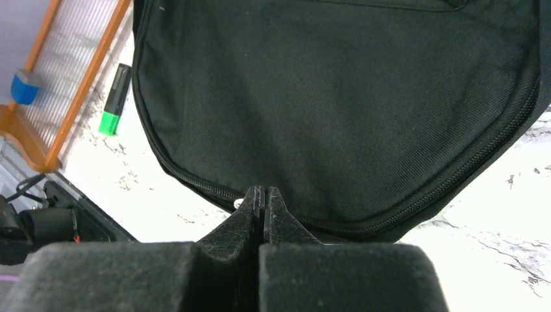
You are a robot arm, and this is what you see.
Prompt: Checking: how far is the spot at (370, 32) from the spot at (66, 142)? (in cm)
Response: 50.0

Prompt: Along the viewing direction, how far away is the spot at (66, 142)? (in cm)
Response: 46.8

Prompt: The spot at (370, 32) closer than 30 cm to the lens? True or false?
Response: true

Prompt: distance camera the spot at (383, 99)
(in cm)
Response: 20.6

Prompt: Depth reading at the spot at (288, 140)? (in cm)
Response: 22.6

